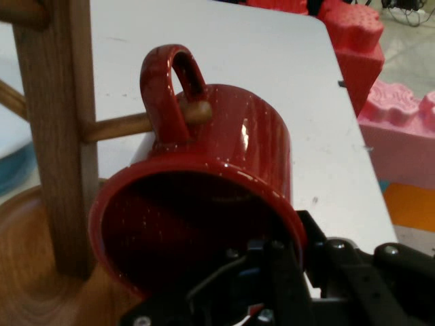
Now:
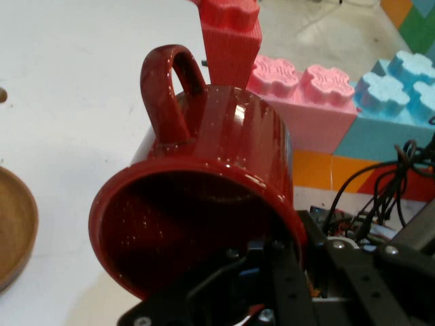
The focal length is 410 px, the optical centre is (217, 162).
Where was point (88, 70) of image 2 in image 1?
hidden
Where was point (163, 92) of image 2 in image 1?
moved
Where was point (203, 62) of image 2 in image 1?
[340, 83]
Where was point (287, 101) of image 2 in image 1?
[404, 130]
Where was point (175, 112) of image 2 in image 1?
moved
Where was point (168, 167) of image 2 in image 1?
moved
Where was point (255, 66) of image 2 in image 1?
[370, 91]
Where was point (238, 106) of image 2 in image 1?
moved
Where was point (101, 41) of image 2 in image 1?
[230, 57]
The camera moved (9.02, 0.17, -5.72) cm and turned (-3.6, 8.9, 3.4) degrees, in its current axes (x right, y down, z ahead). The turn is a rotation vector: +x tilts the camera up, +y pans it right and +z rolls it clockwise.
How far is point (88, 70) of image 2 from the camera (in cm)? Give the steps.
Same point in image 1: hidden, so can't triangulate
Depth: about 53.9 cm
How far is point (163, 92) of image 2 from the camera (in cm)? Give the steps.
Same point in image 1: it moved, so can't triangulate
Depth: about 14.2 cm
